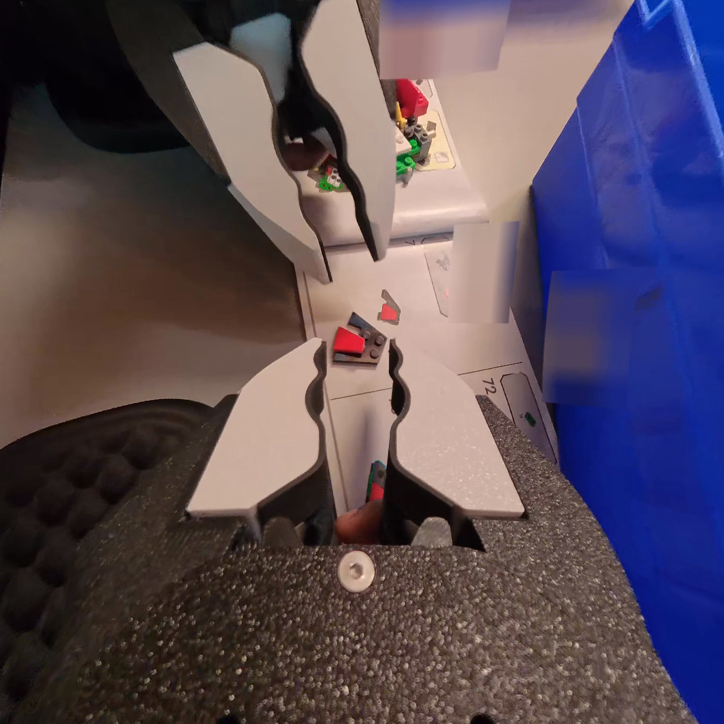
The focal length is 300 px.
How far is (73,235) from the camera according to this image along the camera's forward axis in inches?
6.92

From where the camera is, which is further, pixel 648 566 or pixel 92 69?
pixel 92 69

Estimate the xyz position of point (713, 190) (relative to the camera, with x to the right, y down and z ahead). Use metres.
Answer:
(0.108, -0.053, 0.094)

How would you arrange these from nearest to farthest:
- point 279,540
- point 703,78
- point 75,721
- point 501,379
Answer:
point 75,721 → point 279,540 → point 703,78 → point 501,379

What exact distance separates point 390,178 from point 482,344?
4.03 inches

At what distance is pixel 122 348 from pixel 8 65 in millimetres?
195

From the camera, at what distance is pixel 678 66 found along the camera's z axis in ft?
0.358

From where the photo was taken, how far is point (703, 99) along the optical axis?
9.9 centimetres

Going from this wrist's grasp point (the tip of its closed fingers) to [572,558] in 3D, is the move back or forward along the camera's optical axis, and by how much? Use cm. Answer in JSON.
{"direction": "back", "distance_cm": 8.9}

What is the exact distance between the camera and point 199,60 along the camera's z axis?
105 mm

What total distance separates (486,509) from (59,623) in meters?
0.161

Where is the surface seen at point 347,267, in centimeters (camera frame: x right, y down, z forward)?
(-0.9, -5.7, 18.5)

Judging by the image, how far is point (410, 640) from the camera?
0.140 feet

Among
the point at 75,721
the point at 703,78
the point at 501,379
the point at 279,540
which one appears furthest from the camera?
the point at 501,379

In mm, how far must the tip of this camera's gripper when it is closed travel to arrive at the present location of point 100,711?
123

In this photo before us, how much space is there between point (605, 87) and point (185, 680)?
249mm

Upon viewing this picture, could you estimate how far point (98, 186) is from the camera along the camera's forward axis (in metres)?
0.186

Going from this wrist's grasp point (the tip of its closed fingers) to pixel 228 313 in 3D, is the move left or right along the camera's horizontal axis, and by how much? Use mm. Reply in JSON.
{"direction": "left", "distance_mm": 74}

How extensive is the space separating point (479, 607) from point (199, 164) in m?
0.255

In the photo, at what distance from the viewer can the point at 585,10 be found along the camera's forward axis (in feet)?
0.919

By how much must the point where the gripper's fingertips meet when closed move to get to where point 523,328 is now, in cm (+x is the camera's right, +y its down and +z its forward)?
(10.0, -1.2, 4.1)

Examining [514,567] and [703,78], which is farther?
[703,78]

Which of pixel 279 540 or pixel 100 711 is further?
pixel 279 540

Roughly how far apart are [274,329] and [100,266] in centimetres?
10.5

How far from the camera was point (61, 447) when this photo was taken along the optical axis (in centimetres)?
13.0

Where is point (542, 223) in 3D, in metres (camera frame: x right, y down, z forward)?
(0.118, -0.091, 0.198)

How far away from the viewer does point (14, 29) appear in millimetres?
172
